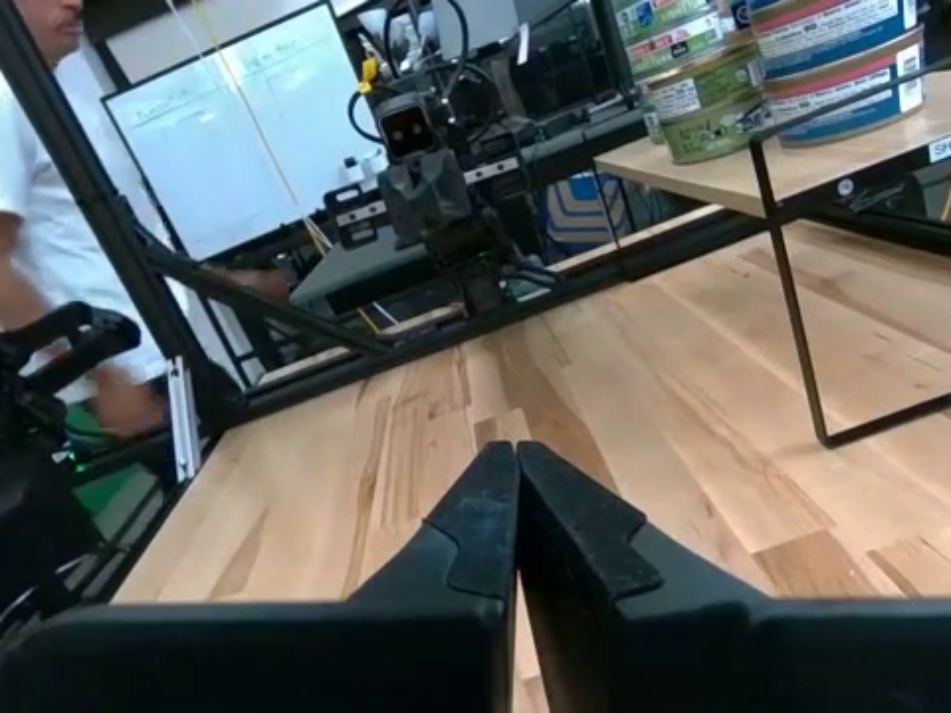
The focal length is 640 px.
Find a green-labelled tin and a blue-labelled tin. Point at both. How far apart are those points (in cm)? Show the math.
Green-labelled tin: pixel (706, 82), depth ≈ 44.8 cm
Blue-labelled tin: pixel (815, 32), depth ≈ 35.7 cm
Difference in the image plane ≈ 2.9 cm
Depth difference = 44.8 − 35.7 = 9.1 cm
Total distance = √(difference in the image plane² + depth difference²) = √(2.9² + 9.1²) = 9.6 cm
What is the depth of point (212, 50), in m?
3.059
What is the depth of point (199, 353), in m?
0.756
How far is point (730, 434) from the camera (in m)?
0.408
